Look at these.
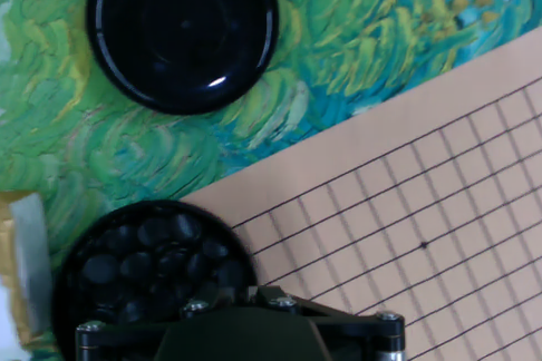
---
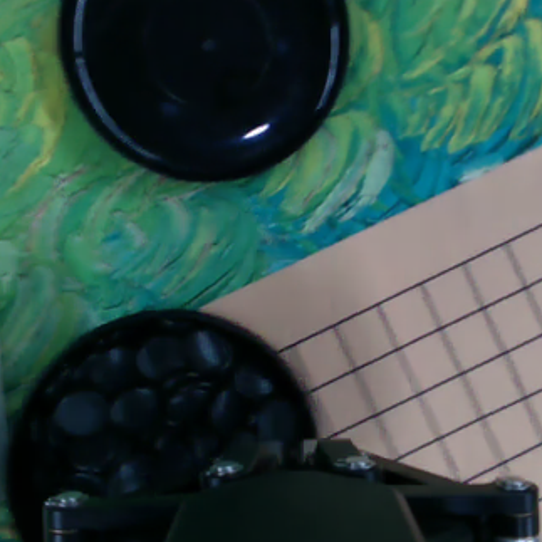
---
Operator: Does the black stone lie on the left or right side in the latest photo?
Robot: Left.
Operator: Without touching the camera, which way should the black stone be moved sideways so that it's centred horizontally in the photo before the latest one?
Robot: Right.
